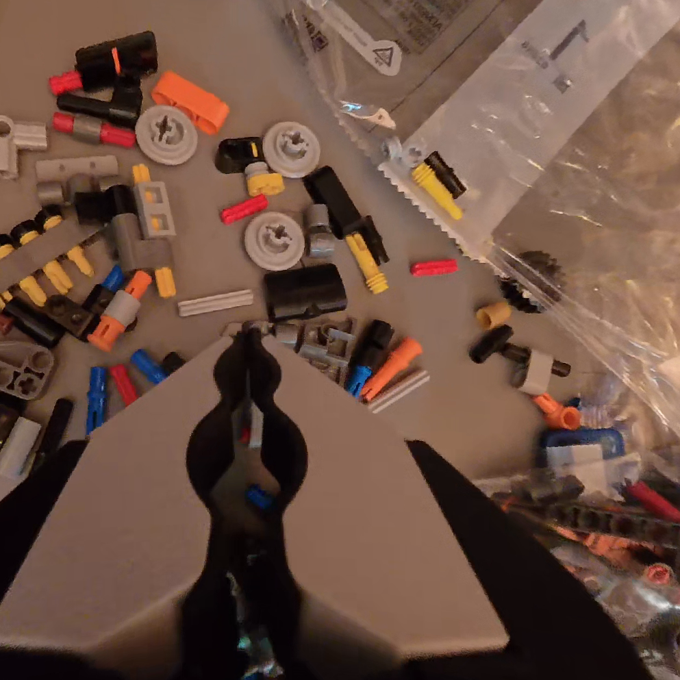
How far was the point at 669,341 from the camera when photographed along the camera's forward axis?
0.671 ft

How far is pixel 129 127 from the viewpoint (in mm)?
167

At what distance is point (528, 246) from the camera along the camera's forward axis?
20.3 centimetres

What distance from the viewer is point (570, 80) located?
225 mm

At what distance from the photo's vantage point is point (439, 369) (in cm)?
19.0

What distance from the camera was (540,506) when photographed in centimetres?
17.3

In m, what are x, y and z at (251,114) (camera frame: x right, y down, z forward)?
(-0.031, -0.072, 0.184)

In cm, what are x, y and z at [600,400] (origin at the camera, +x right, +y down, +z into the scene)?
(8.5, 2.2, 20.2)

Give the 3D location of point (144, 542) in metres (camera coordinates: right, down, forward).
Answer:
(-0.027, 0.028, 0.070)

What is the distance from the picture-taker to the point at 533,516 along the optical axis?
170 millimetres

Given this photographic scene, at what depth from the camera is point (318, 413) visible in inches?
3.99

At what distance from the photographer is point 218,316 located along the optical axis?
167 millimetres
